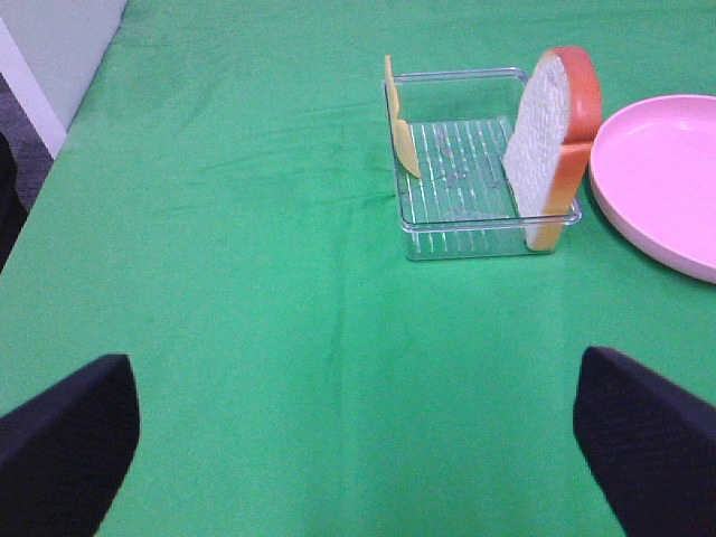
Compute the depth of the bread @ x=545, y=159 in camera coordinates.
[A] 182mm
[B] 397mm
[B]
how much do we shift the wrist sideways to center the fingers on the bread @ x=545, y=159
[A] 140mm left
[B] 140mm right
[B]
